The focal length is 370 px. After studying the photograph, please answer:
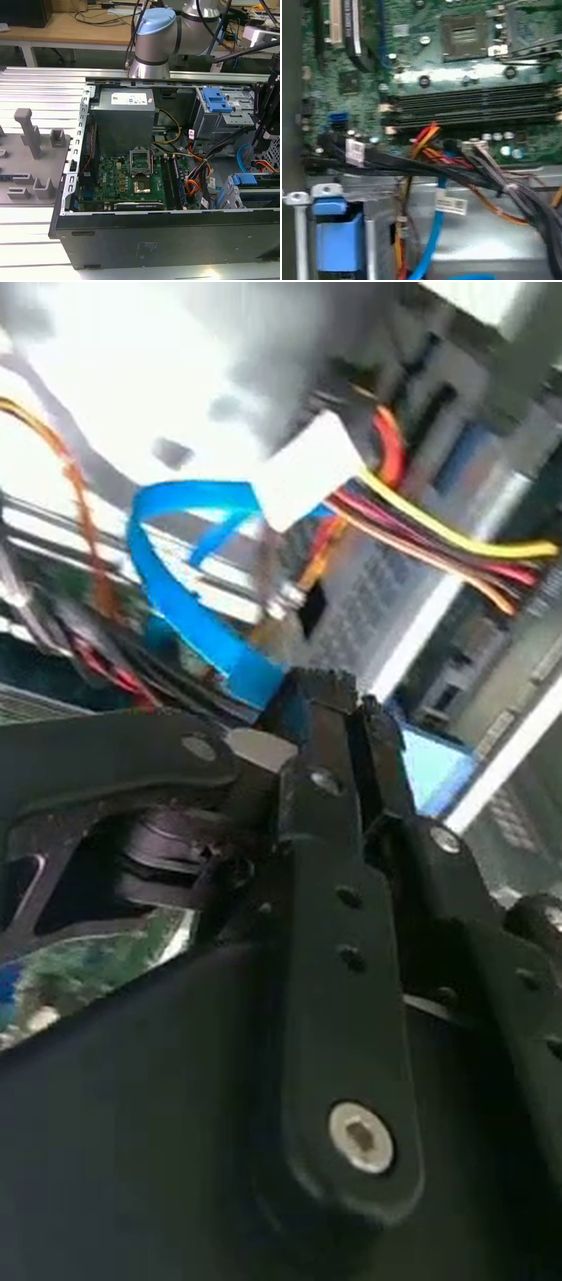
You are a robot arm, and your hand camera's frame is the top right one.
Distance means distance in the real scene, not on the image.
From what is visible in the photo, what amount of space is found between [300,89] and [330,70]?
35 millimetres

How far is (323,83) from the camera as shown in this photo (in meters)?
0.353

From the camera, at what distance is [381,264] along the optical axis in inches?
8.47

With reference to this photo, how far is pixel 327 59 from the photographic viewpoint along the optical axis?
13.94 inches

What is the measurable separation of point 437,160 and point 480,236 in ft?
0.323

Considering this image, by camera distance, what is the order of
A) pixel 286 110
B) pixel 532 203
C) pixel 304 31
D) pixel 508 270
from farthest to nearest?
1. pixel 304 31
2. pixel 508 270
3. pixel 286 110
4. pixel 532 203

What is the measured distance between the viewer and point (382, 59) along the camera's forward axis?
337 mm

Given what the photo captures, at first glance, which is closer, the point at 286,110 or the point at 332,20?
the point at 286,110

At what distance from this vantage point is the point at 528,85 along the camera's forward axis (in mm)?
321

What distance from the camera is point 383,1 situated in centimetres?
35.2

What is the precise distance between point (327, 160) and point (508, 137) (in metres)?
0.151

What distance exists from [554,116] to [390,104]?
0.444 feet

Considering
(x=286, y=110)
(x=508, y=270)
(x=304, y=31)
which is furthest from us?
(x=304, y=31)

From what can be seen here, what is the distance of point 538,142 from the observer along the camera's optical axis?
1.060 feet

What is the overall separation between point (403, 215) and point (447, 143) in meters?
0.068

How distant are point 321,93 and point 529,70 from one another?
0.627ft

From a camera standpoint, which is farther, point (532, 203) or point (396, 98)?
point (396, 98)

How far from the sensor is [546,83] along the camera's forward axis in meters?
0.322

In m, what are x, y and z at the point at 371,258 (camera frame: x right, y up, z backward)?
(-0.028, -0.066, -0.201)

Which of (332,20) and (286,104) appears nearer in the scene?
(286,104)

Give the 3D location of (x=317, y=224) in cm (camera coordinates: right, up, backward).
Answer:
(-5.8, -4.7, -19.8)

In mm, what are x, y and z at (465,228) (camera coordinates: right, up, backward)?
(39, -81, -338)

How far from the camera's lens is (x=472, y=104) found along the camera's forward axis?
32.4 cm
